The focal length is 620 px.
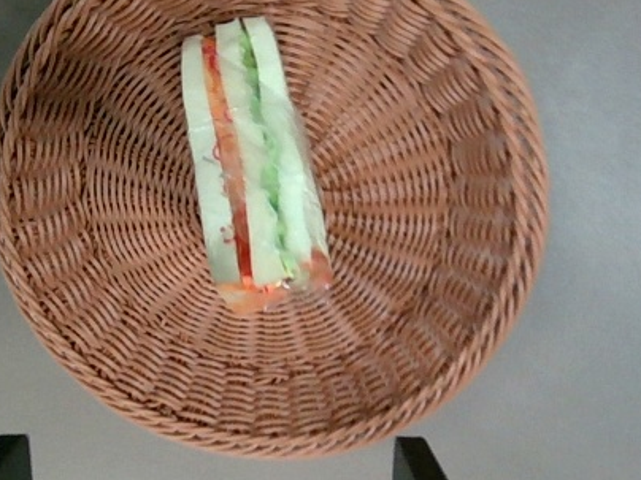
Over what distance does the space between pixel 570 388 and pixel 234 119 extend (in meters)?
0.280

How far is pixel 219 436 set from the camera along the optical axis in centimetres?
36.2

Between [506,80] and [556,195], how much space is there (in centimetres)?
10.0

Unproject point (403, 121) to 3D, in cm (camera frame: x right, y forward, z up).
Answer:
(4.4, 34.1, 6.5)

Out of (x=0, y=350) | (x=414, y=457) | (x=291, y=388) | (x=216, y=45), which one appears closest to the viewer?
(x=414, y=457)

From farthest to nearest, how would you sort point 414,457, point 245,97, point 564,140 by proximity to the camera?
point 564,140, point 245,97, point 414,457

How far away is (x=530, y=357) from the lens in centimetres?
40.1

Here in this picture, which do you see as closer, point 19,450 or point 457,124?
point 19,450

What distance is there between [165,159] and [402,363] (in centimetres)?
18.2

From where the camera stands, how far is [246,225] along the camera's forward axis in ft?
0.834

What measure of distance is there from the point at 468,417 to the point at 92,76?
317 millimetres

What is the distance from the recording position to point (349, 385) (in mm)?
376

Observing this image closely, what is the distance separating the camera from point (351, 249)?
362 millimetres

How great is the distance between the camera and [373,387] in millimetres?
367

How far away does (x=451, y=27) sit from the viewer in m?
0.284

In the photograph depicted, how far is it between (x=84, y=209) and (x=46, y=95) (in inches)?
3.01

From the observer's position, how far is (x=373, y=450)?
0.426 meters

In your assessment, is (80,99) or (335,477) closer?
(80,99)

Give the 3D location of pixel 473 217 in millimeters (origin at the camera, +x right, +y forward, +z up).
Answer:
(82, 343, 12)

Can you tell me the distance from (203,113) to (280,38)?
0.239 feet

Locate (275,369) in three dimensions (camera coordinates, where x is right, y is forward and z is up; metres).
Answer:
(-0.030, 0.392, -0.083)

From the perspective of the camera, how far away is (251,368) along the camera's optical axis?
394mm

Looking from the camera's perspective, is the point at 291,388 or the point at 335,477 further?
the point at 335,477
